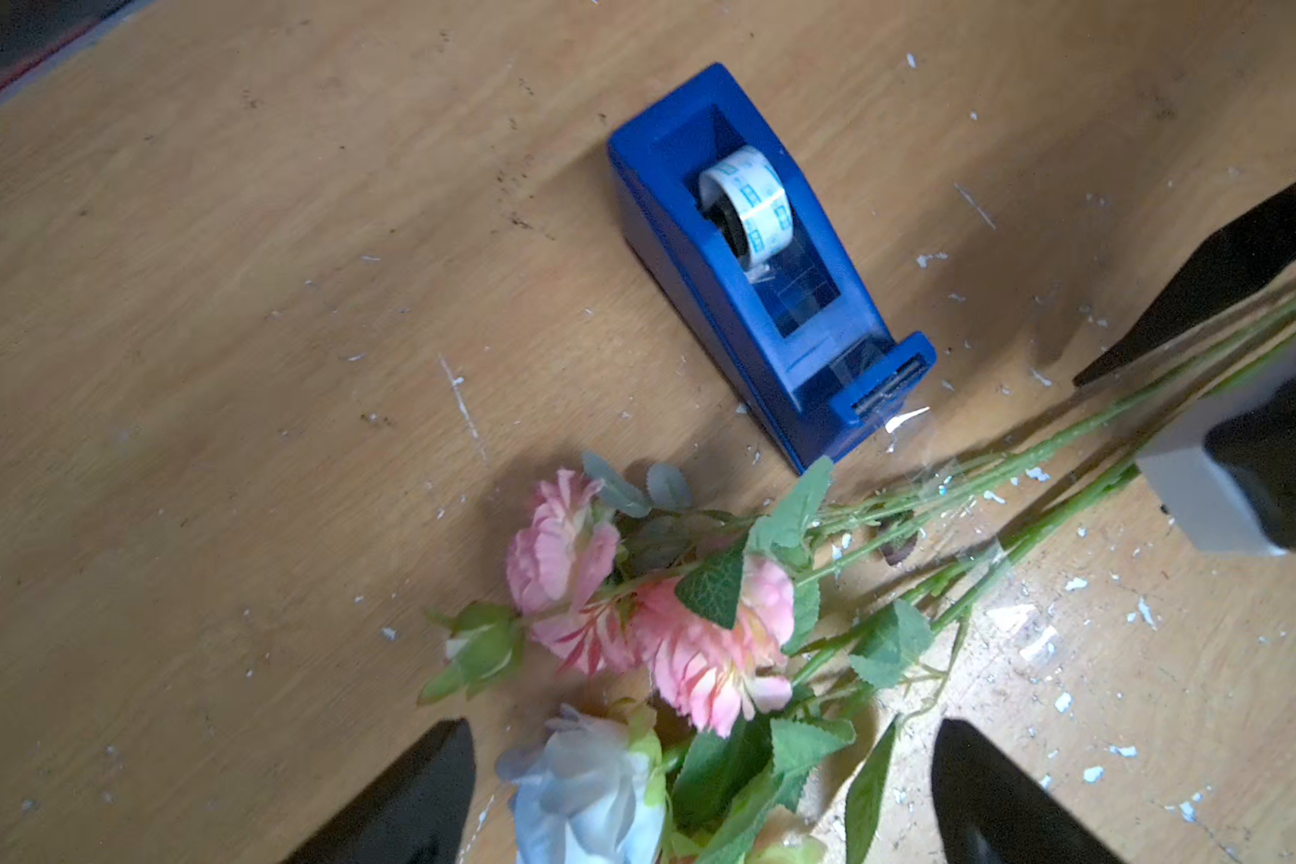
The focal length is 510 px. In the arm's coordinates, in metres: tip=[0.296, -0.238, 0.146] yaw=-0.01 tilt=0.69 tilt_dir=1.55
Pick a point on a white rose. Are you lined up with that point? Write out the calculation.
White rose: pixel (587, 824)
Spot straight below the gripper: (687, 675)
Error right in the image ~ -0.032 m
Error up in the image ~ -0.042 m
Image right, in the arm's axes = (cos(yaw), sin(yaw)) = (cos(-0.01), sin(-0.01)) = (1.000, -0.010)
Image up, in the arm's axes = (-sin(yaw), cos(yaw)) = (0.010, 1.000)
Move = error right * image right + error up * image up = -0.032 * (1.000, -0.010) + (-0.042) * (0.010, 1.000) = (-0.032, -0.042) m
Goal = tip + move = (0.296, -0.238) + (-0.032, -0.042) = (0.264, -0.280) m
Length of the move = sqrt((-0.032)**2 + (-0.042)**2) = 0.053 m
Lined up (within 0.02 m)? 0.053 >= 0.02, so no
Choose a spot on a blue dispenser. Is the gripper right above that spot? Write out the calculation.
Blue dispenser: pixel (799, 342)
Spot straight below the gripper: (687, 675)
Error right in the image ~ 0.044 m
Error up in the image ~ 0.112 m
Image right, in the arm's axes = (cos(yaw), sin(yaw)) = (cos(-0.01), sin(-0.01)) = (1.000, -0.010)
Image up, in the arm's axes = (-sin(yaw), cos(yaw)) = (0.010, 1.000)
Move = error right * image right + error up * image up = 0.044 * (1.000, -0.010) + 0.112 * (0.010, 1.000) = (0.045, 0.112) m
Goal = tip + move = (0.296, -0.238) + (0.045, 0.112) = (0.341, -0.126) m
Length of the move = sqrt(0.045**2 + 0.112**2) = 0.121 m
Lined up (within 0.02 m)? 0.121 >= 0.02, so no
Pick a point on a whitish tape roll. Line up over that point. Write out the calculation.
Whitish tape roll: pixel (744, 191)
Spot straight below the gripper: (687, 675)
Error right in the image ~ 0.020 m
Error up in the image ~ 0.156 m
Image right, in the arm's axes = (cos(yaw), sin(yaw)) = (cos(-0.01), sin(-0.01)) = (1.000, -0.010)
Image up, in the arm's axes = (-sin(yaw), cos(yaw)) = (0.010, 1.000)
Move = error right * image right + error up * image up = 0.020 * (1.000, -0.010) + 0.156 * (0.010, 1.000) = (0.022, 0.156) m
Goal = tip + move = (0.296, -0.238) + (0.022, 0.156) = (0.318, -0.082) m
Length of the move = sqrt(0.022**2 + 0.156**2) = 0.158 m
Lined up to begin with (within 0.02 m)? 0.158 >= 0.02, so no
